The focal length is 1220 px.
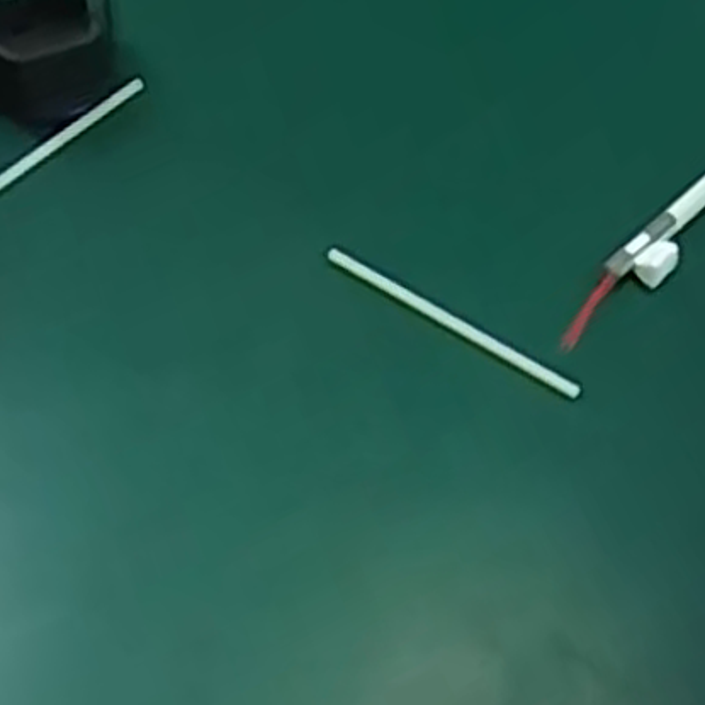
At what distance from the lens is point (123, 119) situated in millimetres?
292

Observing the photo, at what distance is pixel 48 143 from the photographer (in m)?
0.275

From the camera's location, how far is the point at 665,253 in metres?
0.253

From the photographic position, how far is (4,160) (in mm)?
269

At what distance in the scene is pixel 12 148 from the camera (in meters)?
0.271

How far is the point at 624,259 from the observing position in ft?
0.835

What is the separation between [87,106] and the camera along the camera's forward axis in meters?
0.283

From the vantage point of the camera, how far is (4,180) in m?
0.270

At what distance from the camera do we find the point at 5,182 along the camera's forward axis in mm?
270
